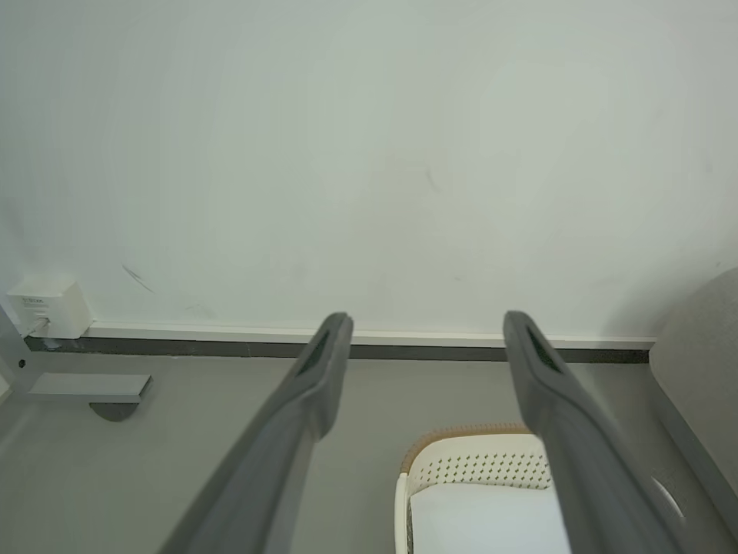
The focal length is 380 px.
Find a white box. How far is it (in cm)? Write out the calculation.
Pixel: (46, 297)
Edges: (36, 275), (63, 337)
Size in pixels = sqrt((63 - 36)**2 + (337 - 275)**2) = 68 px
Physical size ~ 11.1 cm
Distance from the camera = focal length * physical size / size in pixels = 380 * 11.1 / 68 = 62.0 cm
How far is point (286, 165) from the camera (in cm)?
53.8
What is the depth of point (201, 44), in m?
0.445
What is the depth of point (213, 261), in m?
0.615
